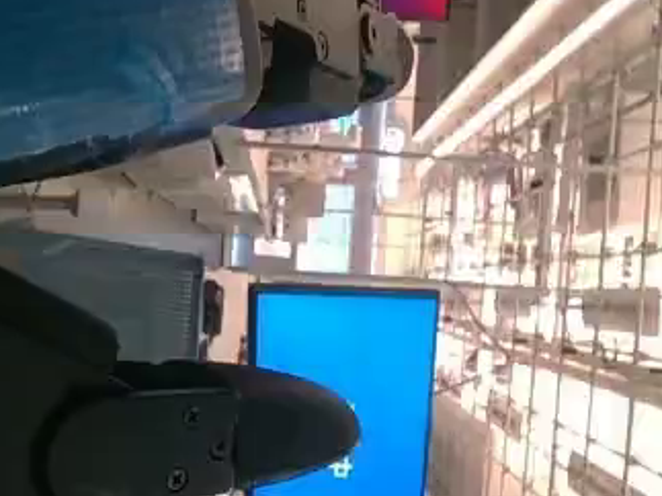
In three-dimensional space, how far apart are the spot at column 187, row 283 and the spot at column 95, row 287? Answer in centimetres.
about 14.1 centimetres
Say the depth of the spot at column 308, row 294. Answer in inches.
about 55.3 inches
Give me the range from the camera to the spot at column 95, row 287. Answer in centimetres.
about 114.7 centimetres
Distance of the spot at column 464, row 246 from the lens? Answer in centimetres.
about 533.8 centimetres
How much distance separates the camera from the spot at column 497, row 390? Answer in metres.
about 5.138 metres
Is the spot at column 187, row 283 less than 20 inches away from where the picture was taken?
no
